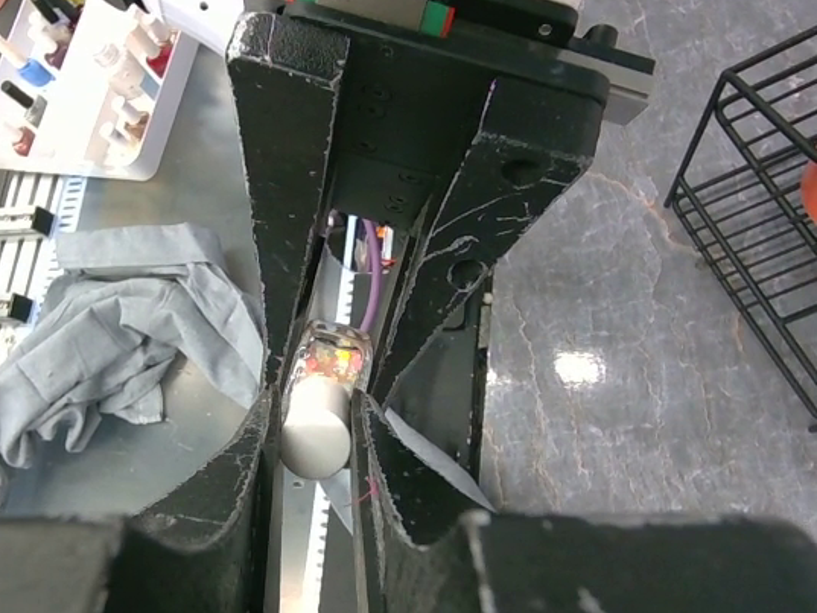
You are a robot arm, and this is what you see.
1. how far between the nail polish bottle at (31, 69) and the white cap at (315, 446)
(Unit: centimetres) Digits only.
77.2
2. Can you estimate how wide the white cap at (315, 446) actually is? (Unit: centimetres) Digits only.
1.4
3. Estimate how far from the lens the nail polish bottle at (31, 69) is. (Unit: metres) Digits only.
0.718
